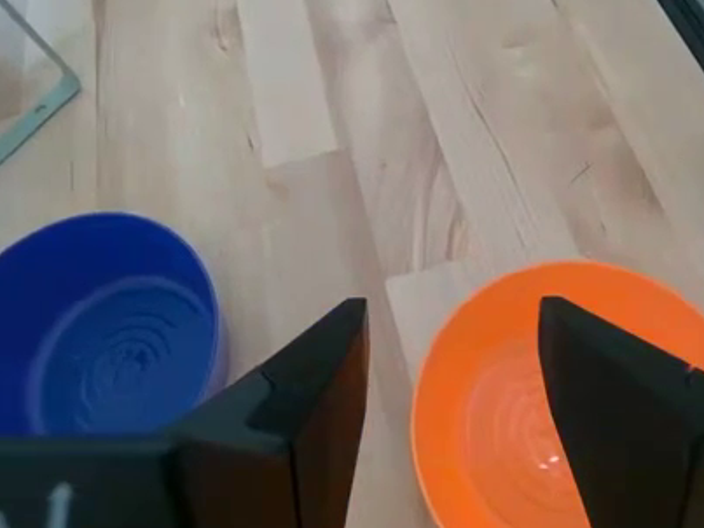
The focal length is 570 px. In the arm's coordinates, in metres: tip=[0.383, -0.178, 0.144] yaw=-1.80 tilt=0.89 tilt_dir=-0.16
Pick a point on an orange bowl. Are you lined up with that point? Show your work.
Orange bowl: at (490, 457)
Where the gripper would land if it went straight down: (461, 447)
Gap right in the picture ~ 0.012 m
Gap up in the picture ~ -0.002 m
Picture right, in the arm's axes = (cos(yaw), sin(yaw)) = (cos(-1.80), sin(-1.80)) = (-0.227, -0.974)
Picture up, in the arm's axes = (-sin(yaw), cos(yaw)) = (0.974, -0.227)
Move = gap right * picture right + gap up * picture up = 0.012 * (-0.227, -0.974) + (-0.002) * (0.974, -0.227) = (-0.005, -0.011) m
Target = tip + move = (0.383, -0.178) + (-0.005, -0.011) = (0.378, -0.189) m
Distance to move = sqrt((-0.005)**2 + (-0.011)**2) = 0.012 m
Lined up (within 0.02 m)? 0.012 < 0.02, so yes
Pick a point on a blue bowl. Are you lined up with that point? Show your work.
Blue bowl: at (77, 348)
Where the gripper would land if it went straight down: (461, 447)
Gap right in the picture ~ -0.176 m
Gap up in the picture ~ 0.046 m
Picture right, in the arm's axes = (cos(yaw), sin(yaw)) = (cos(-1.80), sin(-1.80)) = (-0.227, -0.974)
Picture up, in the arm's axes = (-sin(yaw), cos(yaw)) = (0.974, -0.227)
Move = gap right * picture right + gap up * picture up = -0.176 * (-0.227, -0.974) + 0.046 * (0.974, -0.227) = (0.085, 0.161) m
Target = tip + move = (0.383, -0.178) + (0.085, 0.161) = (0.468, -0.017) m
Distance to move = sqrt(0.085**2 + 0.161**2) = 0.182 m
Lined up (within 0.02 m)? 0.182 >= 0.02, so no
